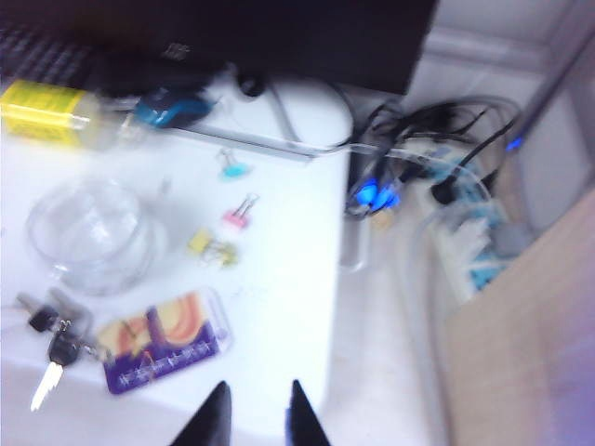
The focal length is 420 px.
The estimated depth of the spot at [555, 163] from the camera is fifty-four centimetres.
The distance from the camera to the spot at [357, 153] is fifty-seven centimetres.
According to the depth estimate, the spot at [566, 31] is fifty-three centimetres from the camera.
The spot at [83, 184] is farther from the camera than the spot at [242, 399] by eleven centimetres.
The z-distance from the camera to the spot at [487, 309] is forty-one centimetres.
